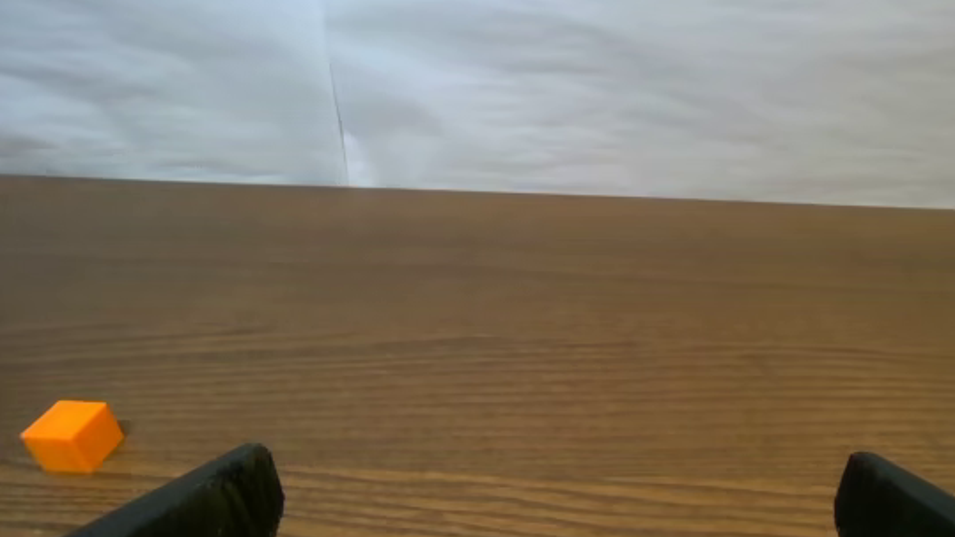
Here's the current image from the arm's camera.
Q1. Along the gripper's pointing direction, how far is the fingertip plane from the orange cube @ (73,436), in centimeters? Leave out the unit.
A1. 14.8

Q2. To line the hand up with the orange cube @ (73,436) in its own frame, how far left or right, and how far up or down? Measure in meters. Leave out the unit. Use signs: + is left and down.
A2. [+0.248, +0.125]

